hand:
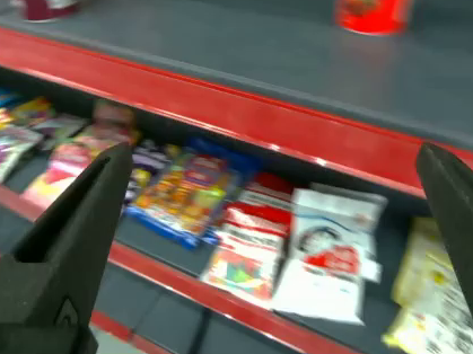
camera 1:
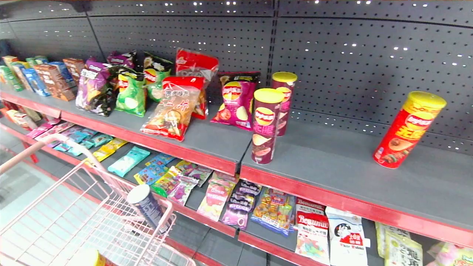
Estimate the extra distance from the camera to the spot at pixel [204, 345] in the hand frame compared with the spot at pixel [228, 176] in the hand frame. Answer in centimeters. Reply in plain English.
The depth gap between the spot at pixel [228, 176] in the hand frame and the farther spot at pixel [204, 345] in the hand frame is 20.5cm.

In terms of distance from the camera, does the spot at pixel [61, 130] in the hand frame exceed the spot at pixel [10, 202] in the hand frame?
yes

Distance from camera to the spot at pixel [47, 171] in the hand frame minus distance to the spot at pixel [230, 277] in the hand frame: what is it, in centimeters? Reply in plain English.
The range offset of the spot at pixel [47, 171] in the hand frame beyond the spot at pixel [230, 277] in the hand frame is 17.7cm.

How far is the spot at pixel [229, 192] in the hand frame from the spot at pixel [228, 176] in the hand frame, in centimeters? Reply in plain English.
Going straight from the spot at pixel [229, 192] in the hand frame to the spot at pixel [228, 176] in the hand frame covers 3.9cm.

